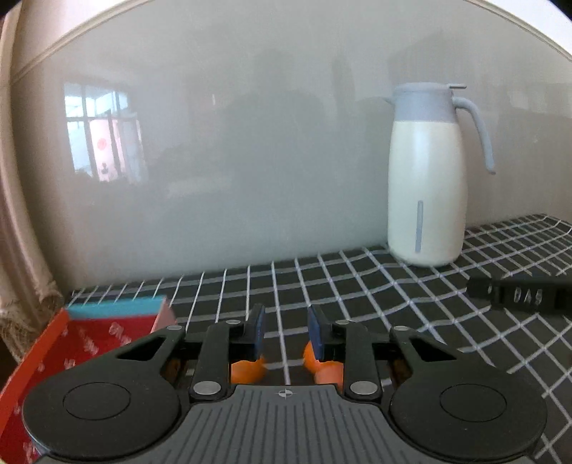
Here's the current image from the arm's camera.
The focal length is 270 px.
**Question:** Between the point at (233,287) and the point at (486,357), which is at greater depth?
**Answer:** the point at (233,287)

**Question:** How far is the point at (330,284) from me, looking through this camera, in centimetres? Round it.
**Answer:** 37 cm

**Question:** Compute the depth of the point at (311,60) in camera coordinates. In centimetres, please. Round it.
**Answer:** 36 cm

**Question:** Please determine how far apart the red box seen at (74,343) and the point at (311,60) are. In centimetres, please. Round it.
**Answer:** 55 cm

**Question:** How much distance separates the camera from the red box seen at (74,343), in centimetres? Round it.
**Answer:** 26 cm

